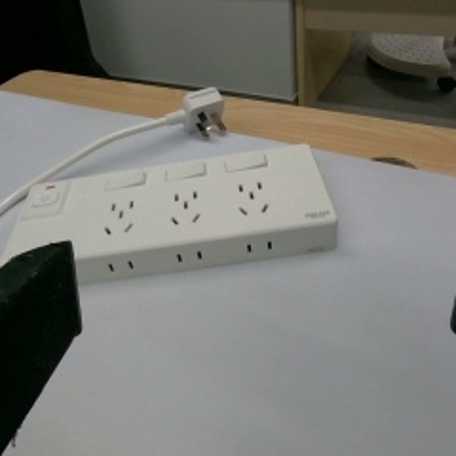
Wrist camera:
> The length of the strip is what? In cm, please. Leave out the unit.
20.9
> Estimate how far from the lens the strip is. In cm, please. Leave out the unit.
25.9
